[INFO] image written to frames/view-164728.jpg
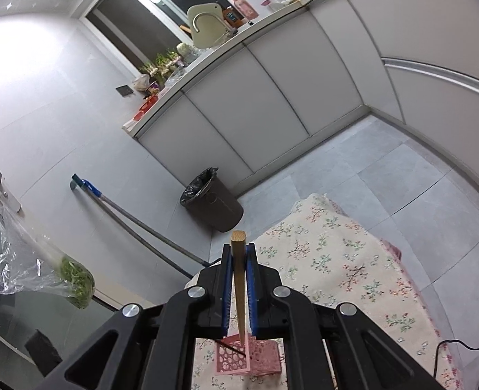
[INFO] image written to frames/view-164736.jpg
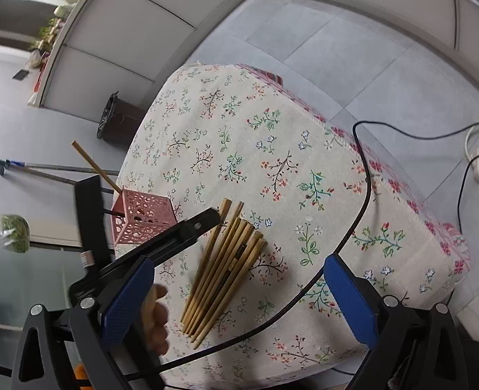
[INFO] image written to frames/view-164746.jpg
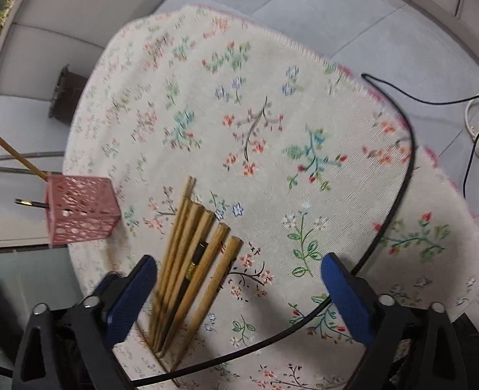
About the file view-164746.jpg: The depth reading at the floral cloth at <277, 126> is 143mm.
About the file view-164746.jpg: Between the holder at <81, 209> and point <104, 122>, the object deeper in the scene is point <104, 122>.
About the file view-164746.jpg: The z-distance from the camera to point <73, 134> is 373mm.
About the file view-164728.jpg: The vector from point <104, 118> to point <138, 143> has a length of 263mm.
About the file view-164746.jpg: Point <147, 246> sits 220mm from the camera.
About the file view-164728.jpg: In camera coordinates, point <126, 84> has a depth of 1325mm.
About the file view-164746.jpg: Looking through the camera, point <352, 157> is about 116mm away.
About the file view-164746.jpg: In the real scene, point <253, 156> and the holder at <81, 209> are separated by 215mm, point to point.
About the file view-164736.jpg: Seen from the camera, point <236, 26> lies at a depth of 826mm.
